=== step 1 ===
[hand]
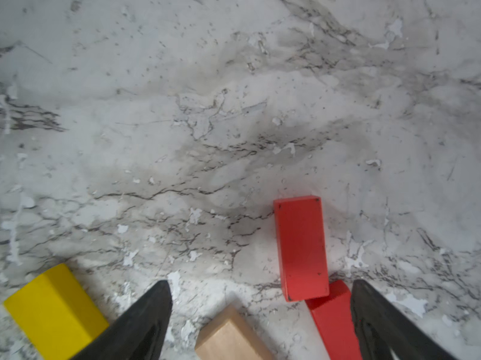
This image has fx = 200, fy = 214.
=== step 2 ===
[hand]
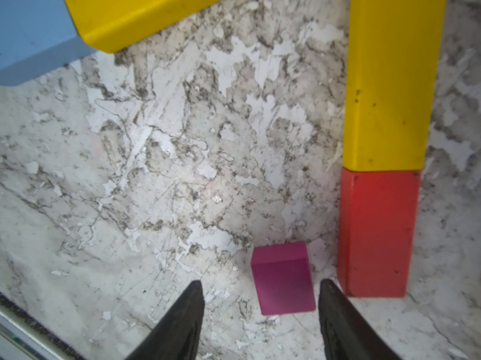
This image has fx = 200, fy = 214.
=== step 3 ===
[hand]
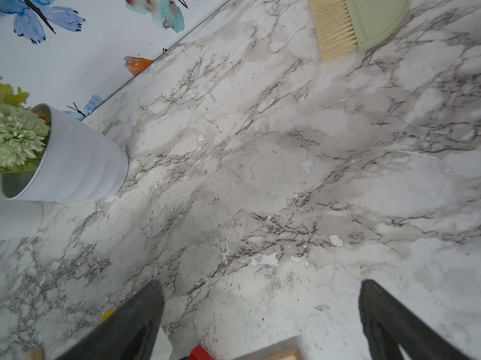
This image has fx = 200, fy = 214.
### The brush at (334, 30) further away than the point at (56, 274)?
no

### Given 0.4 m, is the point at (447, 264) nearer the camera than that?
yes

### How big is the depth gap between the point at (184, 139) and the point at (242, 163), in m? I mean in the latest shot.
The point at (184, 139) sits deeper in the scene than the point at (242, 163), by 0.060 m.

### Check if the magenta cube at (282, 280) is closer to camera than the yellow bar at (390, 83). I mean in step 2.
no

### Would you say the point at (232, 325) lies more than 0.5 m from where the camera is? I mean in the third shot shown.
no

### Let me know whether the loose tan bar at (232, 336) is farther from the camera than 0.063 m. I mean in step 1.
yes

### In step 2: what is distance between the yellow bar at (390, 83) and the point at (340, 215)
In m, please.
The yellow bar at (390, 83) and the point at (340, 215) are 0.060 m apart.

